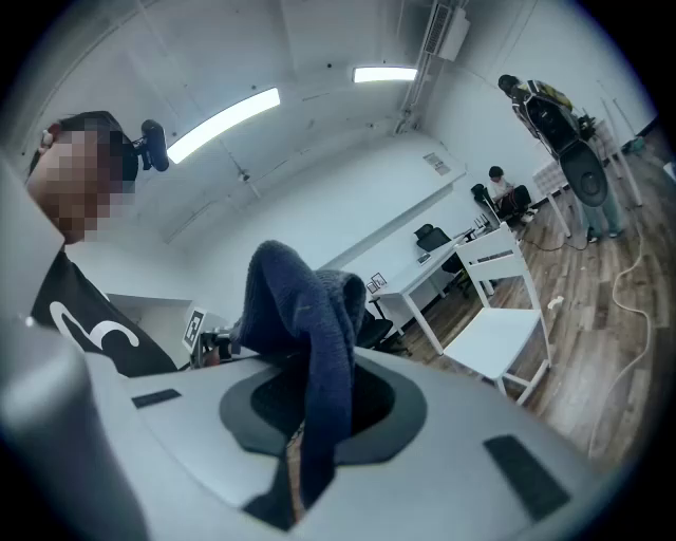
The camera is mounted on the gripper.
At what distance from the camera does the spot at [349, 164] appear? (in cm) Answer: ~254.6 centimeters.
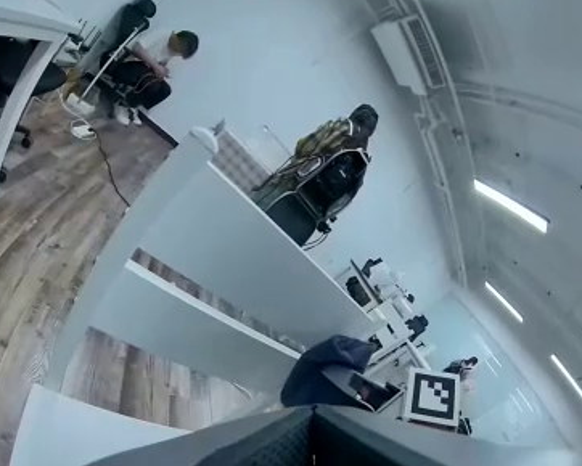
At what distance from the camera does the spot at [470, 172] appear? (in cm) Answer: ~310.3 centimeters.
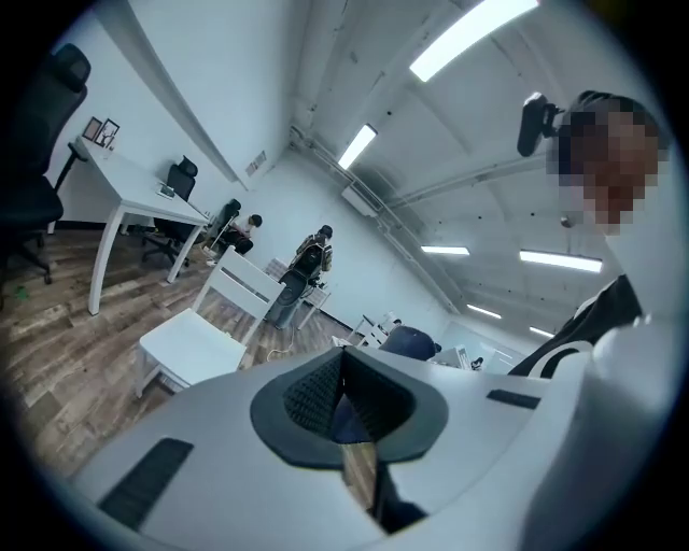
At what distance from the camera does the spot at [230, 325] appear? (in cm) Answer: ~142.9 centimeters.
